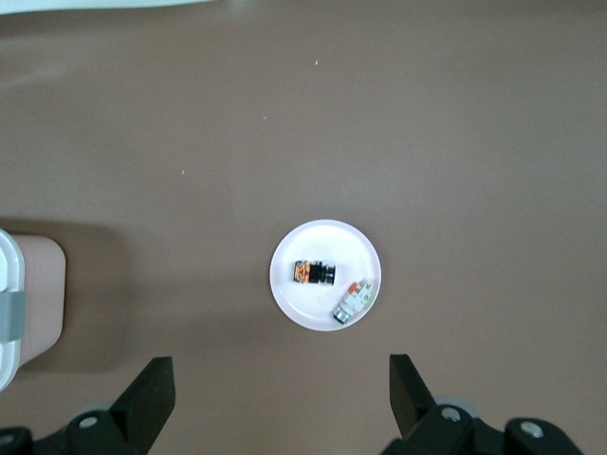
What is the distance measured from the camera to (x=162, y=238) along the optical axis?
0.628 meters

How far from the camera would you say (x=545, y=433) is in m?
0.092

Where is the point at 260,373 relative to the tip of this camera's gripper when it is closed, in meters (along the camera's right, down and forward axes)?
(-0.067, 0.189, 0.464)

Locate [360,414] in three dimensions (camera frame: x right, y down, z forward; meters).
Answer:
(0.095, 0.319, 0.626)

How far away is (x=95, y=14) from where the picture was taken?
0.626m

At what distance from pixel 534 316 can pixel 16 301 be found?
2.583 ft

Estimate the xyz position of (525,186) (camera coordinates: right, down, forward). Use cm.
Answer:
(37.6, -7.3, 62.2)

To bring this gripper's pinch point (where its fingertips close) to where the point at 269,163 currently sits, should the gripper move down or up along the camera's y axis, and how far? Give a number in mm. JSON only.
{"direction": "up", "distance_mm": 171}

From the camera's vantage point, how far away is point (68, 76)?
2.058 ft

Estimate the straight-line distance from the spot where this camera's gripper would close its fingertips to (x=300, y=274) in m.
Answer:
0.436

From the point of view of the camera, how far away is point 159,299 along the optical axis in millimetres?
628

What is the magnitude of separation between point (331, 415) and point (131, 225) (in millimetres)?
475

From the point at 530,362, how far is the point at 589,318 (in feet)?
0.414

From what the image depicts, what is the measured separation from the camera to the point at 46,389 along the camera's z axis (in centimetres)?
63.0

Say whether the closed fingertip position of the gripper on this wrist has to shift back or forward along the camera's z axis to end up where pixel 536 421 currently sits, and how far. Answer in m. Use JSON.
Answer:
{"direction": "back", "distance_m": 0.066}

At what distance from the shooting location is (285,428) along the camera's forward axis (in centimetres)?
62.8

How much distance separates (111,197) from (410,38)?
58.1 cm

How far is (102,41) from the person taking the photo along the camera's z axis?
2.056 feet

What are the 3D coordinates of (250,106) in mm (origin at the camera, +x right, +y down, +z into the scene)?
(-93, -209, 625)

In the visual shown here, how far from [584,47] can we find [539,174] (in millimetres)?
229

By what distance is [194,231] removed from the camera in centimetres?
62.7

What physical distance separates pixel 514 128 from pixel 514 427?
646 mm
